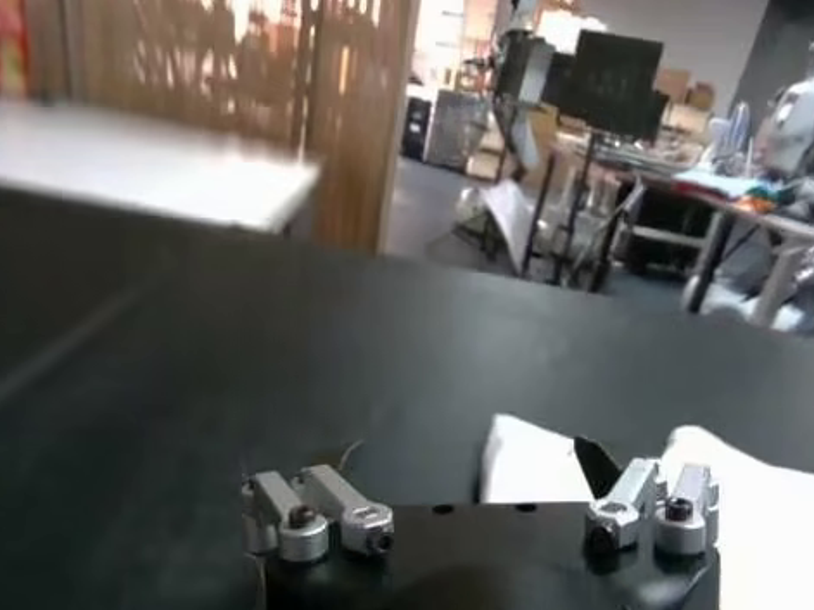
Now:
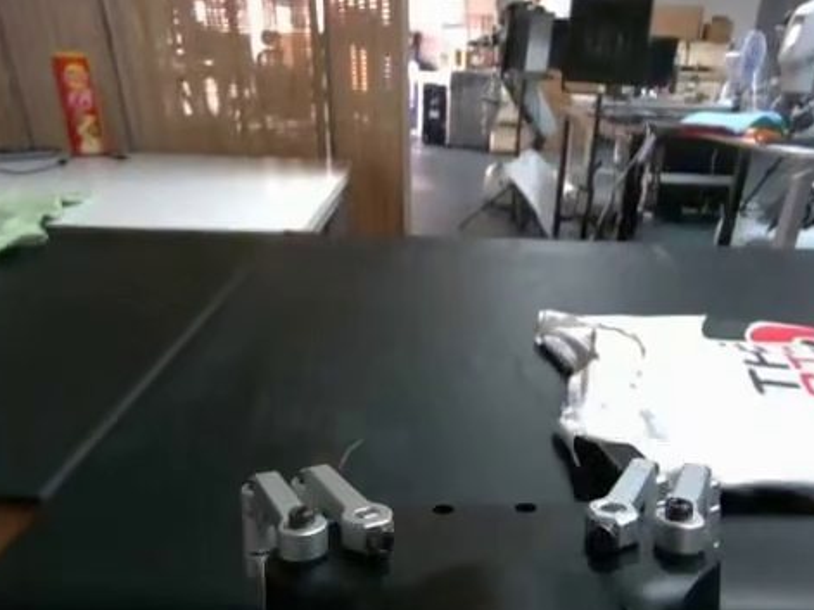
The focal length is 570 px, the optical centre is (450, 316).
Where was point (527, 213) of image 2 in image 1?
[498, 243]
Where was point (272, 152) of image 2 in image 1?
[236, 132]
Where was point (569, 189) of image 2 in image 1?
[543, 225]
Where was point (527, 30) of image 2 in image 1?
[526, 58]
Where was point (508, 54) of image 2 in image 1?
[504, 79]
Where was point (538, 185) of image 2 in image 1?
[513, 217]
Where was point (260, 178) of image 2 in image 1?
[218, 158]
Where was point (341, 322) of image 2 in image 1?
[288, 376]
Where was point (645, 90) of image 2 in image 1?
[628, 141]
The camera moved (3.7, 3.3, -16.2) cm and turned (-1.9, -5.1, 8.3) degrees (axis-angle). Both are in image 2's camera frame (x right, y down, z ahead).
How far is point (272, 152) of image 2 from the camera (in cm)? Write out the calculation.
Same point in image 1: (236, 132)
Lens distortion: small
Corrected for the turn = (236, 132) rotated by (1.9, 5.1, -8.3) degrees = (265, 146)
Parallax in x = 265 - 272 = -7 px, too small to triangulate
Depth ≈ 141.6 cm
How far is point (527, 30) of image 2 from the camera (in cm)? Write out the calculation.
Same point in image 1: (526, 58)
Lens distortion: small
Corrected for the turn = (526, 58) rotated by (1.9, 5.1, -8.3) degrees = (539, 19)
Parallax in x = 539 - 527 = 12 px
Pixels from centre = 539 - 450 = 89 px
Depth = (focal length * move right - pixels from centre * move ahead) / parallax = (570 * 3.7 - 89 * (-16.2)) / 12 = (2109 - (-1441.8)) / 12 = 3550.8 / 12 = 295.9 cm
